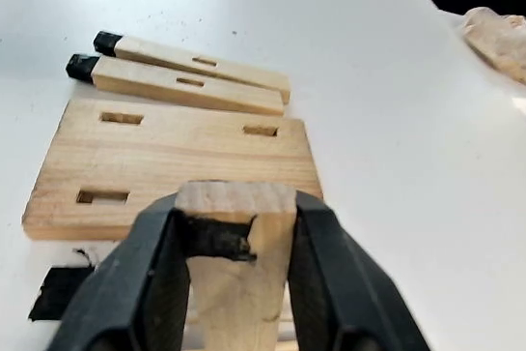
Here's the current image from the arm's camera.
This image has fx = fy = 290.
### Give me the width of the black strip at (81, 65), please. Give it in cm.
The width across the black strip at (81, 65) works out to 2.7 cm.

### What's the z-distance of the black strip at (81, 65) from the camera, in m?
The estimated depth of the black strip at (81, 65) from the camera is 0.310 m.

